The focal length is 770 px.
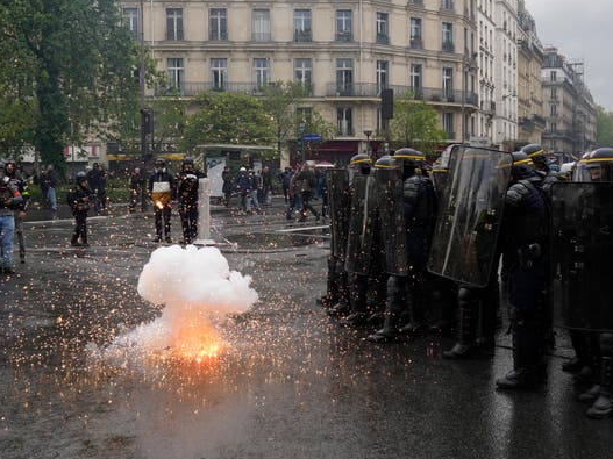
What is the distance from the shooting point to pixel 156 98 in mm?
43341

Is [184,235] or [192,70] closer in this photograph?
[184,235]

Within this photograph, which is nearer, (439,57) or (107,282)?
(107,282)

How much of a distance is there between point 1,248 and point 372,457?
893 centimetres

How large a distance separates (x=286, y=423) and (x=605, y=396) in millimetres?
2029

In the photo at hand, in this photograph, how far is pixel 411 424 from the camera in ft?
15.3

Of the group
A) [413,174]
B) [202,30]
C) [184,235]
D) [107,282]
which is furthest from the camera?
[202,30]

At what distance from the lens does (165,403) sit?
16.7 ft

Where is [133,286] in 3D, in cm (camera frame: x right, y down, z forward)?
(-233, 77, 1045)

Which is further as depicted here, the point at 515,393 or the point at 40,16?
the point at 40,16

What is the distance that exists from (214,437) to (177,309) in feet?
8.01

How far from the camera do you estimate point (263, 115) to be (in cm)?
4398

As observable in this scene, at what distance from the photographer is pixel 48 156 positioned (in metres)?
30.3

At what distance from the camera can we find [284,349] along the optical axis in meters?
6.67

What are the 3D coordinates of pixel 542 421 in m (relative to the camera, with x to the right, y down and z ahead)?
(1.46, 1.19, 4.73)

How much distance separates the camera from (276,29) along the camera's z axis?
5169 cm

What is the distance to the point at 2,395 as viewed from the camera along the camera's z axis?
5378 millimetres

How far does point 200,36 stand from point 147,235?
36.0 metres

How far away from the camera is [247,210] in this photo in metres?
28.2

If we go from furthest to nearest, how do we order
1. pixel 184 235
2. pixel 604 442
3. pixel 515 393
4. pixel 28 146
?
pixel 28 146, pixel 184 235, pixel 515 393, pixel 604 442

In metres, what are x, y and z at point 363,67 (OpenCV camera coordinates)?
(3.89, -11.02, 52.40)

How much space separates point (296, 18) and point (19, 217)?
4176cm

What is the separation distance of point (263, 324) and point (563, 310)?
355 cm
